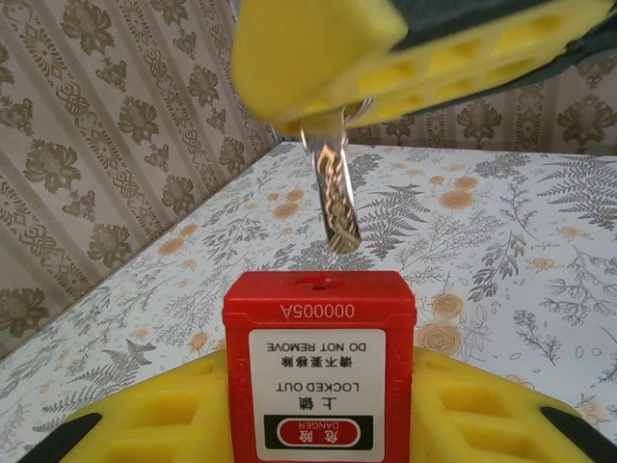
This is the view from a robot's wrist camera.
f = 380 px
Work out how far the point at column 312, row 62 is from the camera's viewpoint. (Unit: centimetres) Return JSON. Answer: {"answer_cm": 6.2}
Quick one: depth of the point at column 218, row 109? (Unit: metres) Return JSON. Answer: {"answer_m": 0.694}
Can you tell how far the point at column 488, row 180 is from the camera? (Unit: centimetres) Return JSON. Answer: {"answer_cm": 49.4}
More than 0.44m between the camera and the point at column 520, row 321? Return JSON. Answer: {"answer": false}
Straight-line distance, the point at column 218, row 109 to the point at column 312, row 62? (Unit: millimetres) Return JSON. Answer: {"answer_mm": 685}
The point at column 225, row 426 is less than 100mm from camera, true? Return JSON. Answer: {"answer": true}
